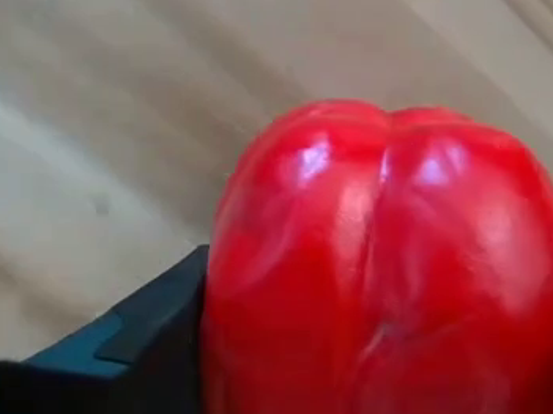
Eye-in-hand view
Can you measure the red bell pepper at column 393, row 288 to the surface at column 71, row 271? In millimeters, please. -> Close to 127 mm.
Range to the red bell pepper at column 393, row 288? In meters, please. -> Close to 0.076 m.
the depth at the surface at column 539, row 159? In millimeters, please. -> Estimated at 142 mm.
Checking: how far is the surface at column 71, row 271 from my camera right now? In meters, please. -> Maybe 0.173 m.
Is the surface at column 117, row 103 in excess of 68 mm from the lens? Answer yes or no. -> yes
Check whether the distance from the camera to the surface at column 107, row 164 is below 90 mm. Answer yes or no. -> no
